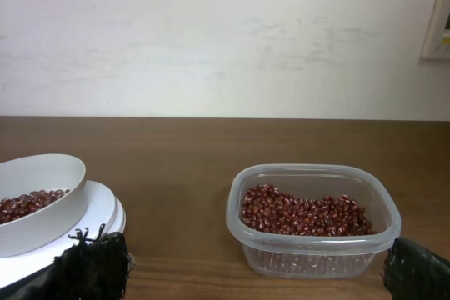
1. Is the round white bowl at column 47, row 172 left or right of the gripper, and by how much?
a: 25.0 cm right b: 25.0 cm left
b
2. distance from camera to the round white bowl?
a: 66.0 cm b: 139.1 cm c: 14.8 cm d: 31.3 cm
d
